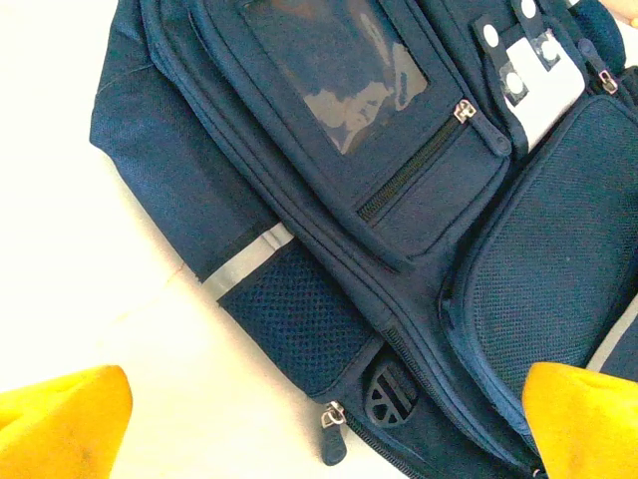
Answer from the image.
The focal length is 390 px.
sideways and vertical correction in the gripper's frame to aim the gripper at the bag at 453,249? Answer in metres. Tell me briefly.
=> It's 0.068m right and 0.023m down in the gripper's frame.
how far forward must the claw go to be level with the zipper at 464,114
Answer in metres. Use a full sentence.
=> For the fingertips to be even with the zipper at 464,114, the arm must advance 0.157m.
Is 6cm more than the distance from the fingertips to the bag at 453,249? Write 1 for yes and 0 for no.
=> 0
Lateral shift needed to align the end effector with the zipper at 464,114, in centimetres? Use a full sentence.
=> The side-to-side move that centers the gripper on the zipper at 464,114 is 7.8cm right.
